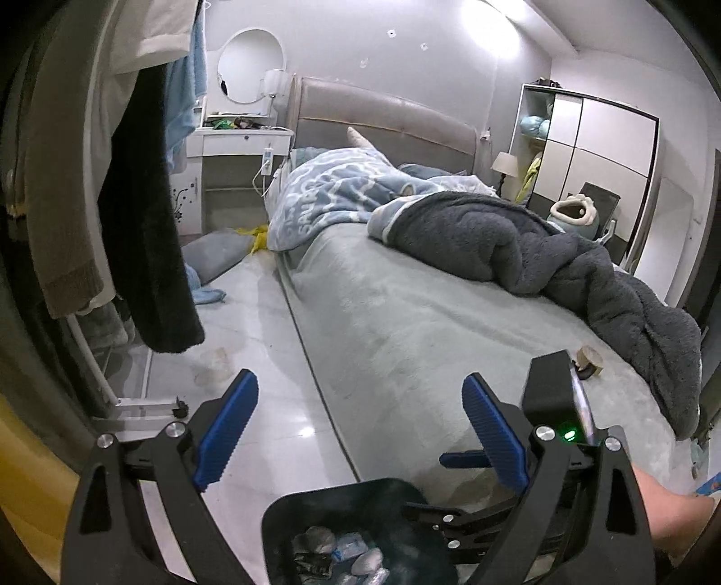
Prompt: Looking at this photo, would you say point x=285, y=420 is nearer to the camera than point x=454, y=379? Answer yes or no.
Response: No

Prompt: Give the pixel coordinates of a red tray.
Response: Not in frame

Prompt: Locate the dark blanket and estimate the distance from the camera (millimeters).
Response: x=540, y=252, 497 millimetres

